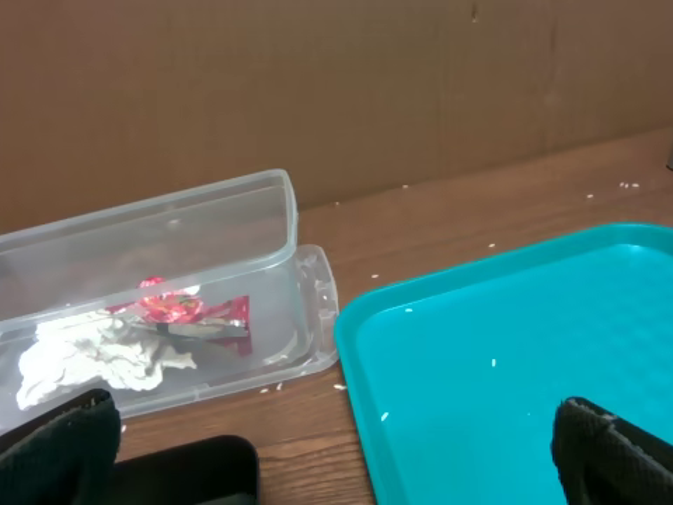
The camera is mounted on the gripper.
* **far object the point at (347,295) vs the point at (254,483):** point at (347,295)
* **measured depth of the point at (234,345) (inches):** 13
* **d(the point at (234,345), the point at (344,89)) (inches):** 14
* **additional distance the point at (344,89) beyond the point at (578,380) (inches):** 11
